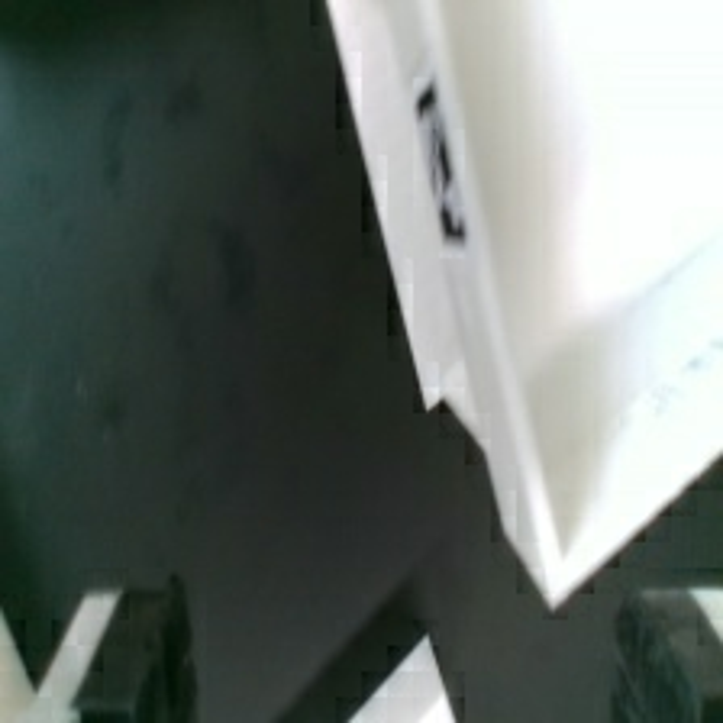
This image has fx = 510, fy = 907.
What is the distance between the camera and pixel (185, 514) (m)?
The camera sees pixel (185, 514) at a depth of 0.222 meters.
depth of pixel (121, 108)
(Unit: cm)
The camera is separated from pixel (121, 108) by 20.7 centimeters.
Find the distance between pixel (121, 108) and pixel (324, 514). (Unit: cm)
The actual distance between pixel (121, 108) and pixel (324, 514) is close to 12.8 centimeters.
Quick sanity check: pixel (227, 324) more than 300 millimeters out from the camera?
no
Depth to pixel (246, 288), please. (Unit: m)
From the viewpoint of this photo, pixel (246, 288) is 0.218 meters away.
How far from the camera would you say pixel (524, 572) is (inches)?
The range from the camera to pixel (524, 572) is 9.5 inches.
